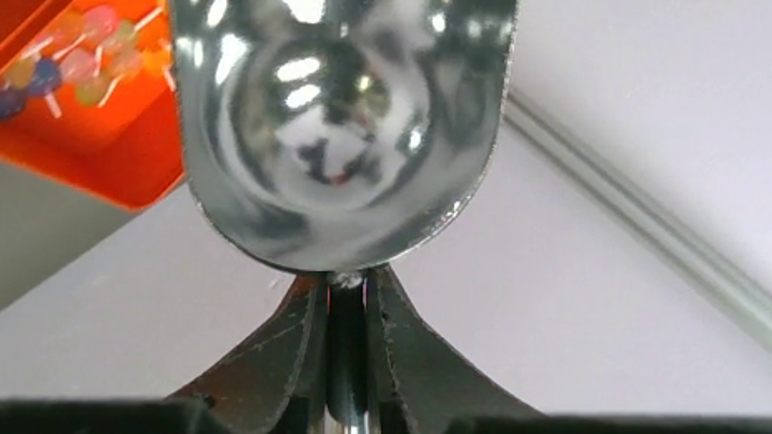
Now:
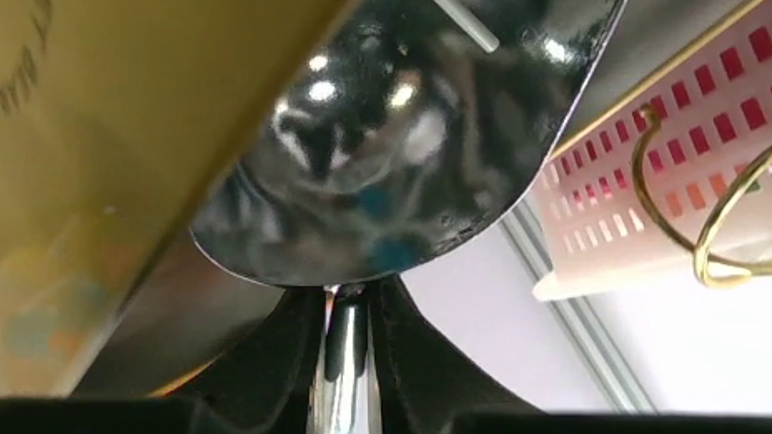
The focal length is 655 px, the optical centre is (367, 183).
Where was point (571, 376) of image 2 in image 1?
[575, 201]
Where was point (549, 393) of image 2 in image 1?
[559, 220]
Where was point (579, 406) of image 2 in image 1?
[593, 227]
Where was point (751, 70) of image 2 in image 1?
out of view
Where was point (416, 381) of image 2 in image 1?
on the gripper
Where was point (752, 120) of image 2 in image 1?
out of view
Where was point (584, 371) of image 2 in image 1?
[587, 194]
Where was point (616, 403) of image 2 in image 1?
[628, 213]
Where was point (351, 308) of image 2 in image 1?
on the gripper
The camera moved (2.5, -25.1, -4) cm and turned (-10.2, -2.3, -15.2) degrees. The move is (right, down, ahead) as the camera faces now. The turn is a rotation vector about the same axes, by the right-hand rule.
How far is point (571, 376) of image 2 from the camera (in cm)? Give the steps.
Match in image 1: (575, 201)
Lens distortion: small
With the camera's turn undone = (575, 201) rotated by (10.2, 2.3, 15.2) degrees = (608, 143)
Disparity in y = 143 - 376 = -233 px
Pixels from centre = 143 - 183 = -40 px
Depth = (focal length × move down - pixels from centre × move ahead) / disparity = (655 × (-25.1) - (-40) × (-4)) / (-233) = (-16440.5 - 160) / (-233) = -16600.5 / (-233) = 71.2 cm
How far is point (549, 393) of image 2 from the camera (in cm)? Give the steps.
Match in image 1: (559, 220)
Lens distortion: small
With the camera's turn undone = (559, 220) rotated by (10.2, 2.3, 15.2) degrees = (586, 157)
Disparity in y = 157 - 393 = -236 px
Pixels from centre = 157 - 183 = -26 px
Depth = (focal length × move down - pixels from centre × move ahead) / disparity = (655 × (-25.1) - (-26) × (-4)) / (-236) = (-16440.5 - 104) / (-236) = -16544.5 / (-236) = 70.1 cm
